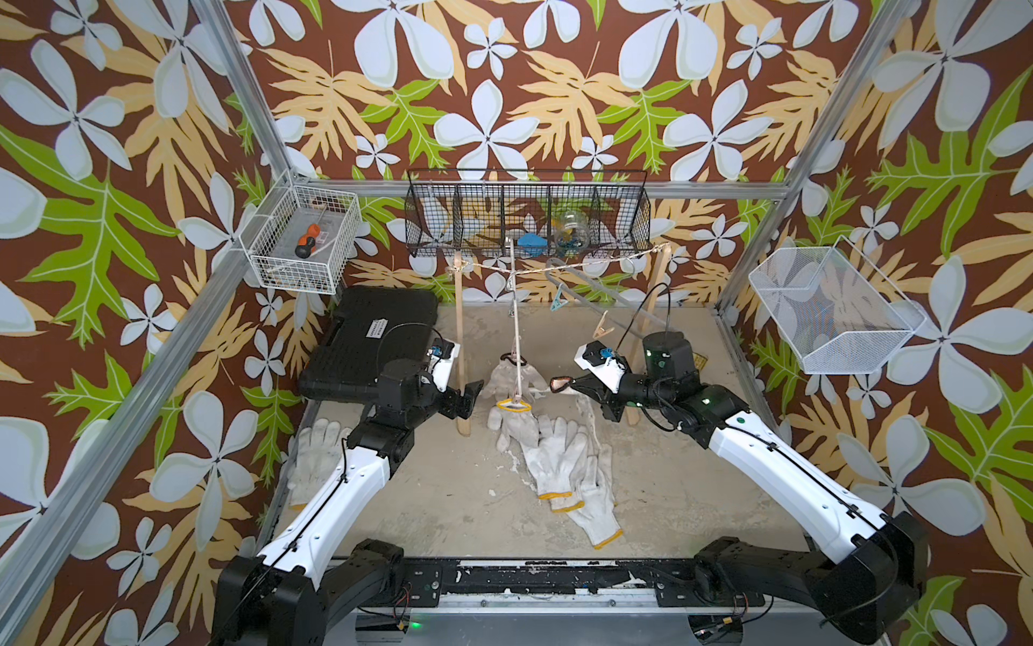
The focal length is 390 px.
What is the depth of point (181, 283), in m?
0.64
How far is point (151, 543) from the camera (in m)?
0.59
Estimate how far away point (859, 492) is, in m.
0.78
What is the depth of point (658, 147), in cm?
89.2
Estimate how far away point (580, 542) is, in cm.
81.1
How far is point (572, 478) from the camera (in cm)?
86.3
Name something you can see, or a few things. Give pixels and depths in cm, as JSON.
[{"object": "black plastic tool case", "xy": [356, 352], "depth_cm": 103.4}, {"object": "orange black screwdriver", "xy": [307, 244], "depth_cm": 81.1}, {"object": "clear glass jar", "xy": [573, 236], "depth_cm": 99.5}, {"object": "blue object in basket", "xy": [530, 243], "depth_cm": 95.9}, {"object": "white wire basket", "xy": [303, 237], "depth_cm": 81.7}, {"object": "black wire basket", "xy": [487, 212], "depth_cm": 100.7}]
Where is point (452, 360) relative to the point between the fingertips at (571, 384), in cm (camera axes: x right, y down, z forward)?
-21.9, -4.6, -4.0
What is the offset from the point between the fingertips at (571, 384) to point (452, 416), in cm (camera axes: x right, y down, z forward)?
-22.2, 5.8, -1.8
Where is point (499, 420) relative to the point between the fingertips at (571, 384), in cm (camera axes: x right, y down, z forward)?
-14.3, 10.0, 15.7
